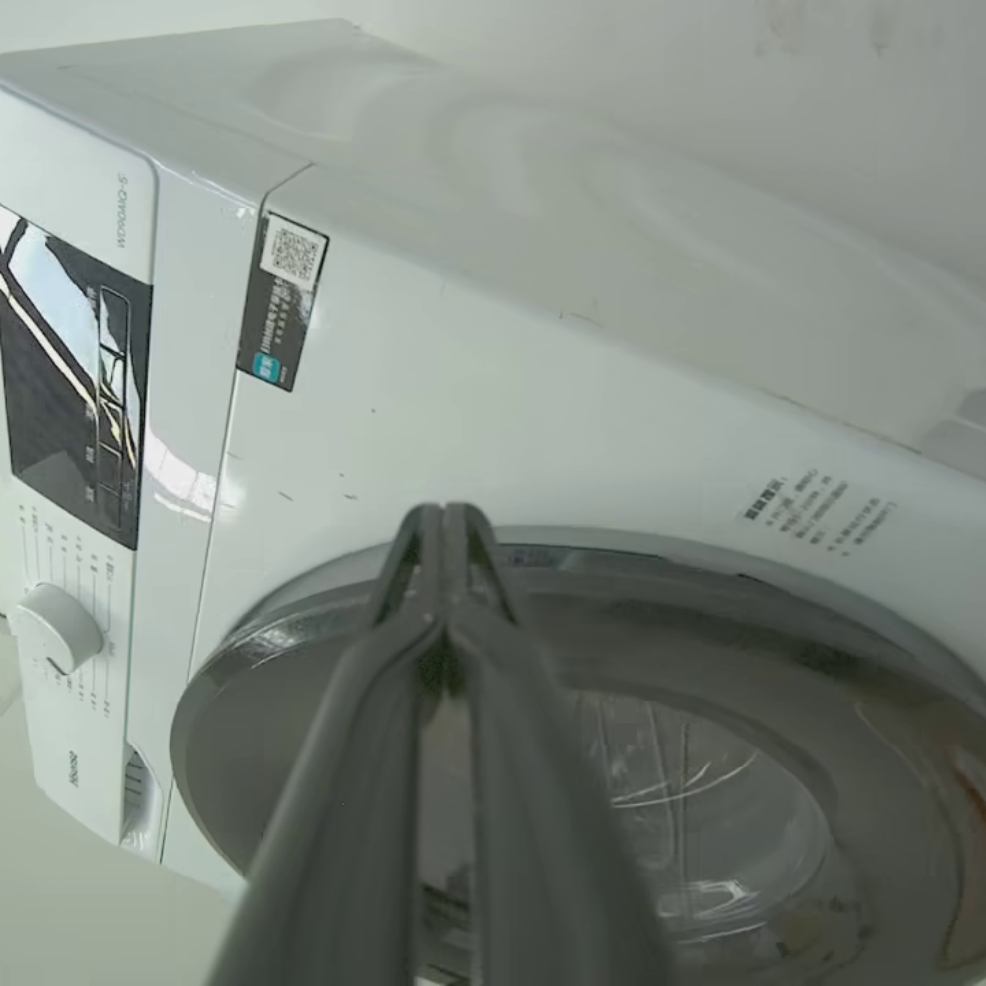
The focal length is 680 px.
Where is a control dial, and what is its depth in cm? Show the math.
Location: (58, 629)
Endpoints: (20, 603), (94, 657)
Span in pixels = sqrt((94 - 20)**2 + (657 - 603)**2) = 92 px
Physical span ~ 5.3 cm
Depth = focal length * physical span / span in pixels = 680 * 5.3 / 92 = 39.2 cm
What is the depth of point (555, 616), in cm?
26.2
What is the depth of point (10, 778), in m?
1.12
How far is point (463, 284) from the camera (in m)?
0.23
